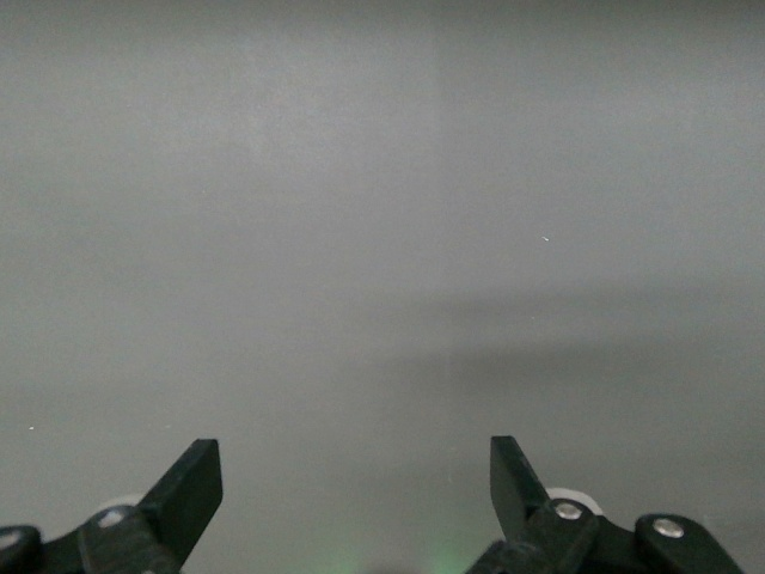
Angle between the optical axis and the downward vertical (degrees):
11
